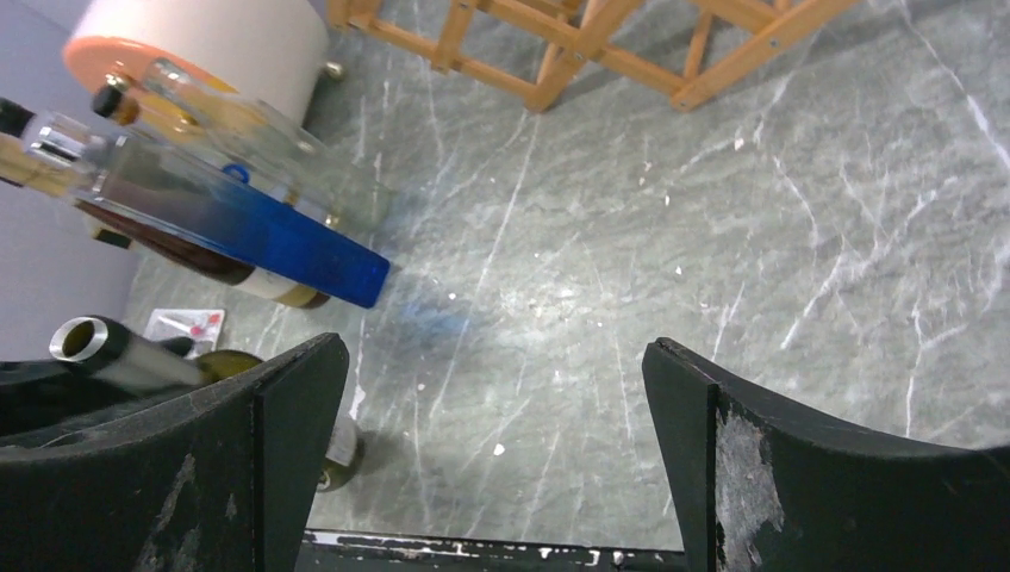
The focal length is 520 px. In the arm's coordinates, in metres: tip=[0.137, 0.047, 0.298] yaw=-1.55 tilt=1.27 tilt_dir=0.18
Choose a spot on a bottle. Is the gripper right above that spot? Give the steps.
Bottle: pixel (119, 352)
Spot straight below the gripper: (675, 431)
Gap right in the picture ≈ -0.213 m
Gap up in the picture ≈ 0.020 m
Picture right, in the arm's axes = (cos(yaw), sin(yaw)) = (cos(-1.55), sin(-1.55)) = (0.021, -1.000)
Picture up, in the arm's axes = (-sin(yaw), cos(yaw)) = (1.000, 0.021)
Move = gap right × picture right + gap up × picture up = -0.213 × (0.021, -1.000) + 0.020 × (1.000, 0.021) = (0.016, 0.213) m
Target = tip + move = (0.137, 0.047) + (0.016, 0.213) = (0.153, 0.260) m
Distance to move = √(0.016² + 0.213²) = 0.214 m
Lined up (within 0.02 m)? 0.214 ≥ 0.02, so no
